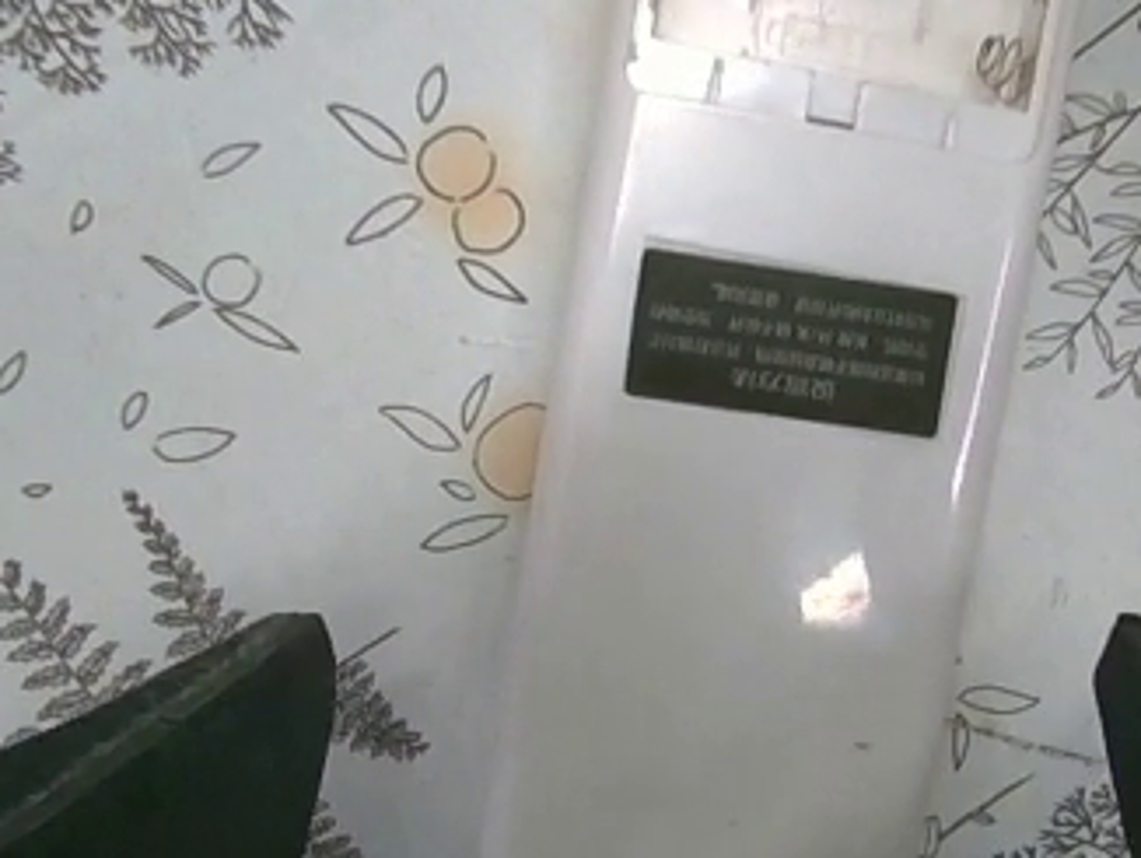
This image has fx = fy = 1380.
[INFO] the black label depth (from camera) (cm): 15.8
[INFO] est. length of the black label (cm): 3.7
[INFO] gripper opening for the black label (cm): 1.6
